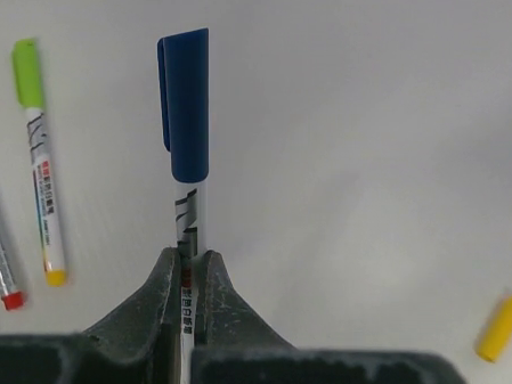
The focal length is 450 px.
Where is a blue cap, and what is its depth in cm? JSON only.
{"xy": [183, 51], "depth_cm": 10.7}
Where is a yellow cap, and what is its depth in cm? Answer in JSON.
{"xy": [509, 313], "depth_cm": 26.7}
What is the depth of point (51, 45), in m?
0.265
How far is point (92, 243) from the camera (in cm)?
24.7
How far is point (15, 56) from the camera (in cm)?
25.3
